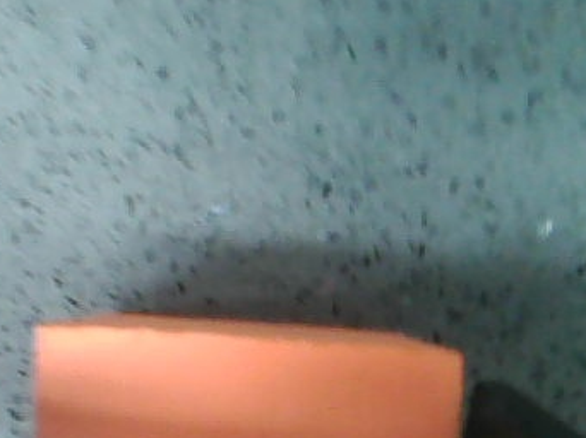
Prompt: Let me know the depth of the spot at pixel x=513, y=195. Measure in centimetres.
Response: About 18.1 cm.

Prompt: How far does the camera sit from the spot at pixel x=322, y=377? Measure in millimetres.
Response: About 118 mm.

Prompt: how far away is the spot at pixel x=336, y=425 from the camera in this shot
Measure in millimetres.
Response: About 117 mm.

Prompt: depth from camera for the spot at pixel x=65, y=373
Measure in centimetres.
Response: About 11.6 cm.

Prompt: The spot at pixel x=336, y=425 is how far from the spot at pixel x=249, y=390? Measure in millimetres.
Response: About 13 mm.

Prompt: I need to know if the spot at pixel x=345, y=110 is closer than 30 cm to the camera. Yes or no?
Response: Yes.

